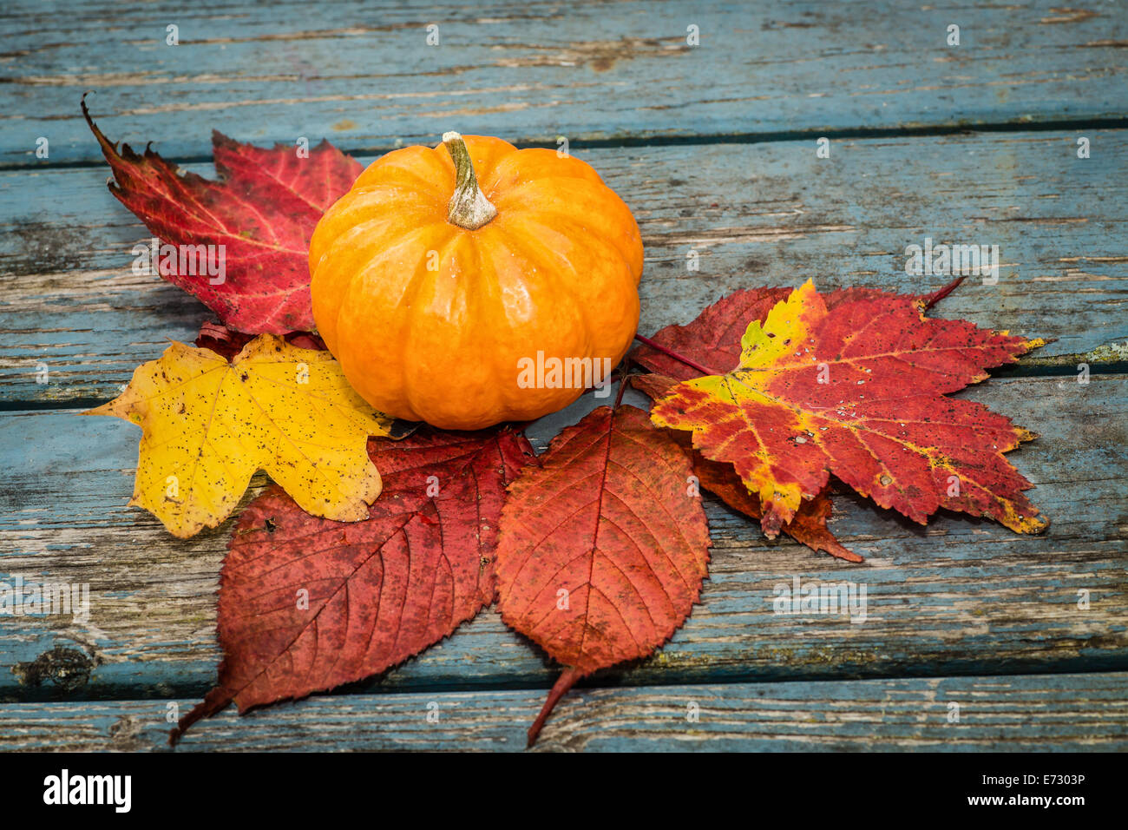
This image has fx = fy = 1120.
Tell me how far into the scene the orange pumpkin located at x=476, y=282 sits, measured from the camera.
Somewhere near 0.271 metres.
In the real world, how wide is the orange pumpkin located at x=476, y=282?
0.081 metres wide.
